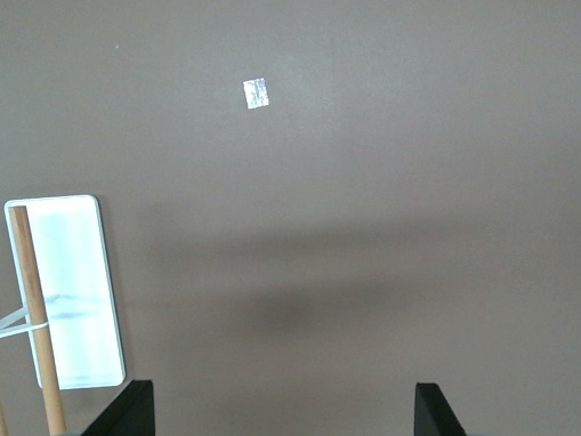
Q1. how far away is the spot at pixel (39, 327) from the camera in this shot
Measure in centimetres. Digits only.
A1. 44.2

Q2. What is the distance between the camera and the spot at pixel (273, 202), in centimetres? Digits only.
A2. 51.7

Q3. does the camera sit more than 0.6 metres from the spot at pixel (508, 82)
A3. no

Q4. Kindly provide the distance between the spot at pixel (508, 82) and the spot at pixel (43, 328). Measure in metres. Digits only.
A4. 0.556

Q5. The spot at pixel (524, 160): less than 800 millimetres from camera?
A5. yes

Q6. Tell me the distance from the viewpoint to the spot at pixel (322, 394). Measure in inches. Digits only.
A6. 21.8

